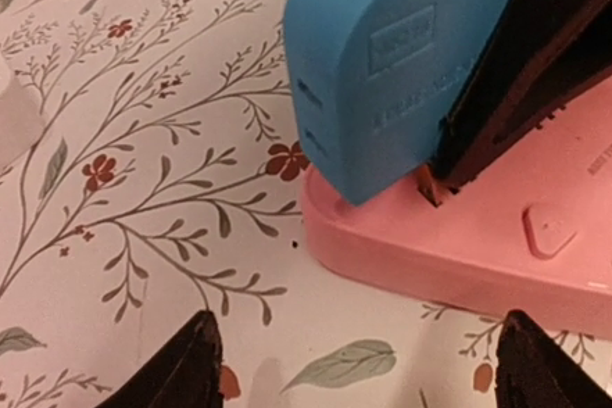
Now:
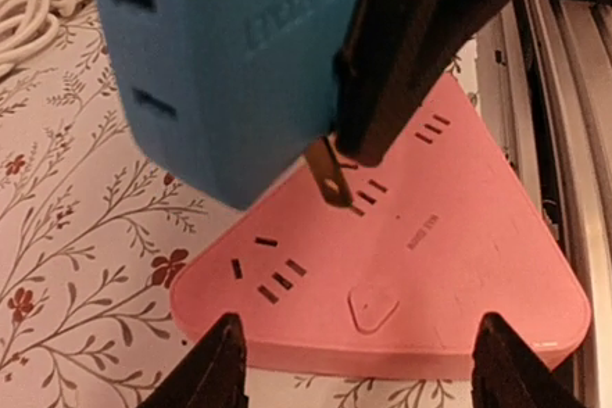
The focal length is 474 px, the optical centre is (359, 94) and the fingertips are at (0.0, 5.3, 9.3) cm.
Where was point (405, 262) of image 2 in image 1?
[585, 187]
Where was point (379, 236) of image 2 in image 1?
[559, 153]
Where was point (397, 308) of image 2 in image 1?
[576, 236]
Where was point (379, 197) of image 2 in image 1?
[558, 114]
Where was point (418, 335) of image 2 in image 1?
[596, 270]
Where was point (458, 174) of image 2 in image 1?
out of view
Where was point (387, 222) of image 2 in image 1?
[567, 141]
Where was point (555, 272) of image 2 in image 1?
out of view
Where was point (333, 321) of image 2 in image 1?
[504, 239]
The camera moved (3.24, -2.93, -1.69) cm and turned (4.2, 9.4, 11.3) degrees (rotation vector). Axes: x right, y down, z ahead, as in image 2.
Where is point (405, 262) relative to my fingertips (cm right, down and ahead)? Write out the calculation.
Match in image 1: (585, 187)
Lens distortion: too large to triangulate
Depth ≈ 14.3 cm
Right of the camera ≈ 1.5 cm
Down from the camera ≈ 5.3 cm
Offset = (right, down, depth) − fingertips = (1.5, 5.3, 14.3) − (0.0, 5.3, 9.3) = (1.5, 0.0, 5.0) cm
Would closing now pinch that exact spot? no
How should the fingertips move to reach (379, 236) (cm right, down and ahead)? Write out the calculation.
Match in image 1: (559, 153)
Lens distortion: too large to triangulate
Depth ≈ 15.0 cm
Right of the camera = (x − centre x) × depth ÷ focal length = (379 − 359) × 15.0 ÷ 474 = 0.6 cm
Down from the camera = (y − centre y) × depth ÷ focal length = (236 − 94) × 15.0 ÷ 474 = 4.5 cm
Offset = (right, down, depth) − fingertips = (0.6, 4.5, 15.0) − (0.0, 5.3, 9.3) = (0.6, -0.8, 5.7) cm
Would closing now pinch that exact spot? no
